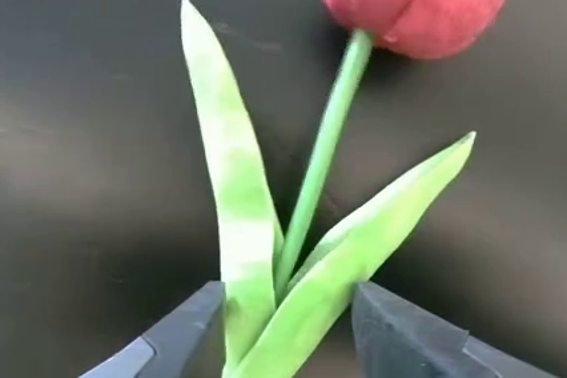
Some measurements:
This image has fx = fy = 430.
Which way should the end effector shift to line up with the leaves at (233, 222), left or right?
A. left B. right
A
